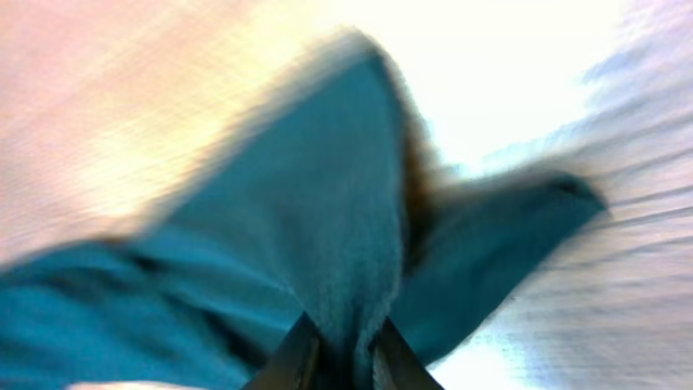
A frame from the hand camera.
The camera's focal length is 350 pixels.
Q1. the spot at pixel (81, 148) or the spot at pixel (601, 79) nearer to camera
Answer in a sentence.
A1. The spot at pixel (601, 79) is closest.

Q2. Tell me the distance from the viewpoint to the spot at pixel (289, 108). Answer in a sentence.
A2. The camera is 7 inches from the spot at pixel (289, 108).

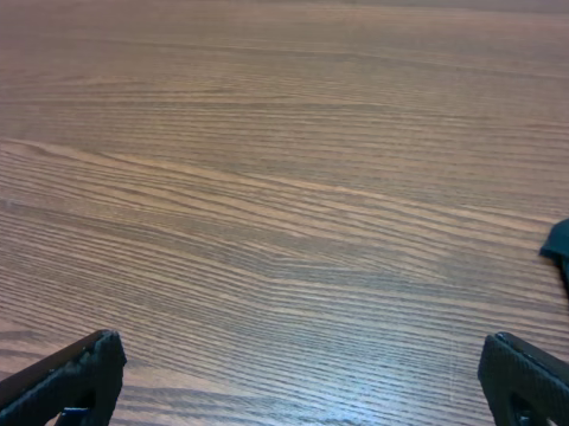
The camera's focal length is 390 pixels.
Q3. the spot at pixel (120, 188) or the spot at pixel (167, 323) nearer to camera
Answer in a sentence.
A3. The spot at pixel (167, 323) is closest.

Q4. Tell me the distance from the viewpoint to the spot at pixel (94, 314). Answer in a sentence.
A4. The camera is 10 inches from the spot at pixel (94, 314).

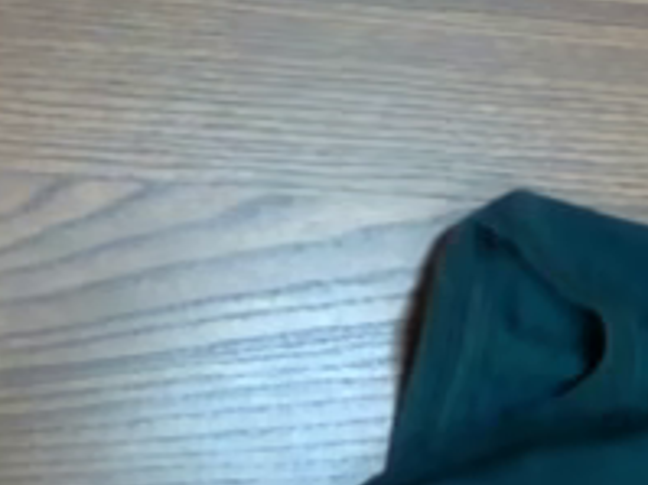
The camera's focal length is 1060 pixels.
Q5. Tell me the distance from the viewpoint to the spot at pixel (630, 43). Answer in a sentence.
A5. The camera is 18 inches from the spot at pixel (630, 43).

